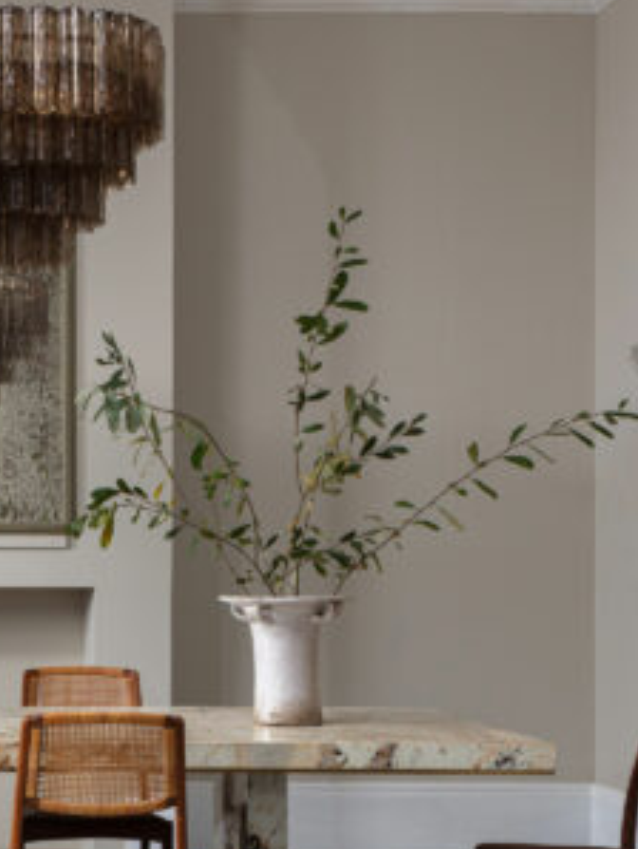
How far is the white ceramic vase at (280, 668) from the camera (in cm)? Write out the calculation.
Endpoints: (280, 595), (280, 727)
Physical size ≈ 31.8 cm
Apparent size = 727 - 595 = 132 px
Focal length ≈ 1640 px
Distance = focal length * physical size / apparent size = 1640 * 31.8 / 132 = 395.1 cm
